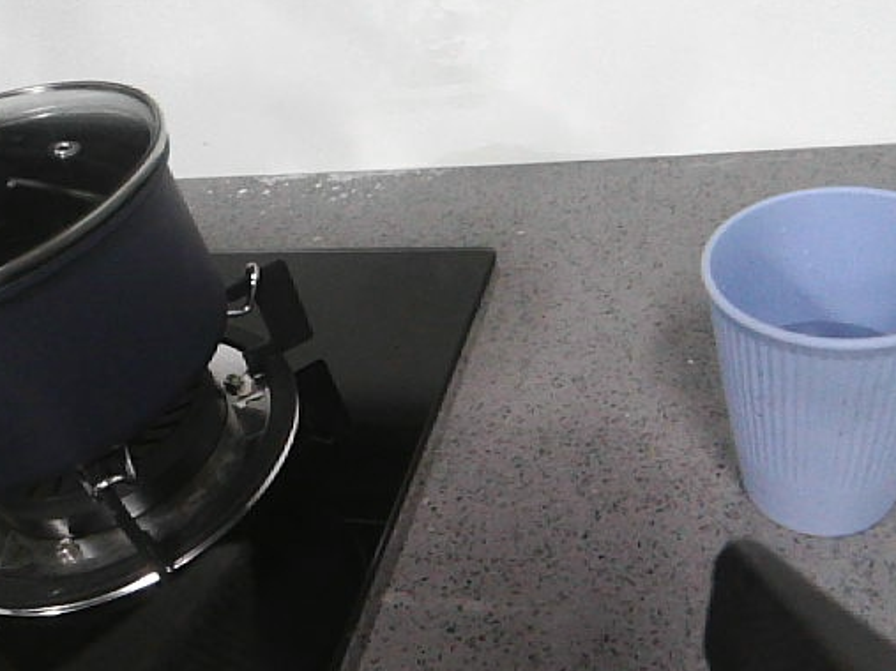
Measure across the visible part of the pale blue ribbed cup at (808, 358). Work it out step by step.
True span: about 11.7 cm
Opposite edges: (751, 494), (879, 190)
Span in pixels = sqrt((879 - 751)^2 + (494 - 190)^2) = 330 px
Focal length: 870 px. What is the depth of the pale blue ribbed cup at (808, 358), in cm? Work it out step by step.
Depth = focal length * true span / span in pixels = 870 * 11.7 / 330 = 30.8 cm
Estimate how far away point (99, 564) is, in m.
0.36
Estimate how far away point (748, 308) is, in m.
0.32
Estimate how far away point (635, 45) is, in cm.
50.0
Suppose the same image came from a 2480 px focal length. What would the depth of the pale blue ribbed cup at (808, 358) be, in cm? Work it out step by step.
Depth = focal length * true span / span in pixels = 2480 * 11.7 / 330 = 87.9 cm
